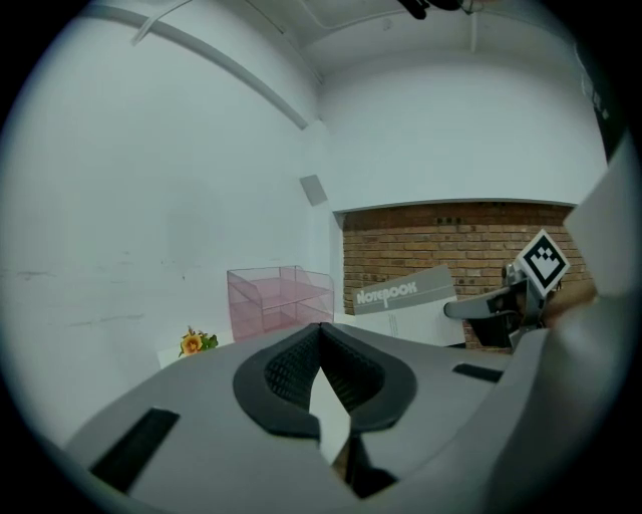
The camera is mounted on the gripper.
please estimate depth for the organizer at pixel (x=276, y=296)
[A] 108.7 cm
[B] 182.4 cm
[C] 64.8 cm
C
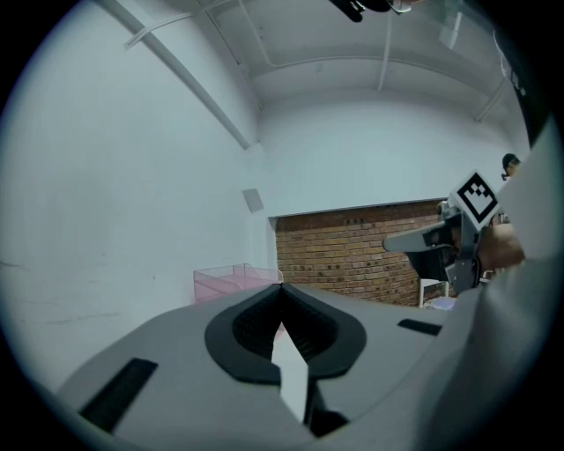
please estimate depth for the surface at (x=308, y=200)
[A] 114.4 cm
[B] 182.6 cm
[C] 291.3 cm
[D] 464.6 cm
A
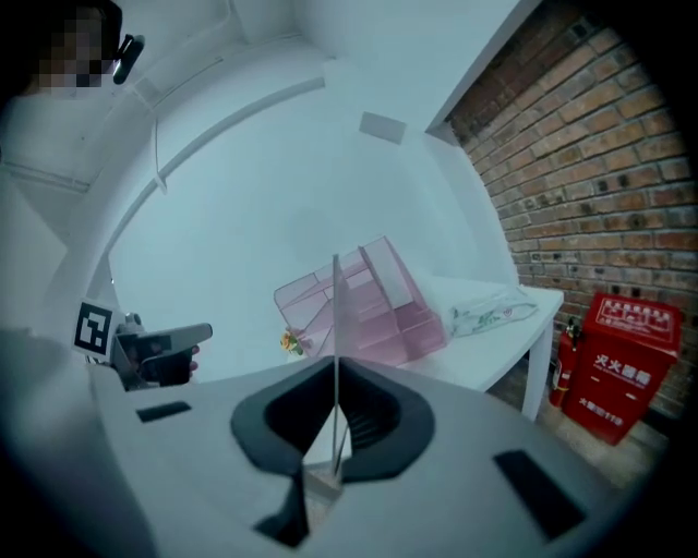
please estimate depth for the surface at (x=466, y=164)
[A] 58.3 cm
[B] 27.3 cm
A
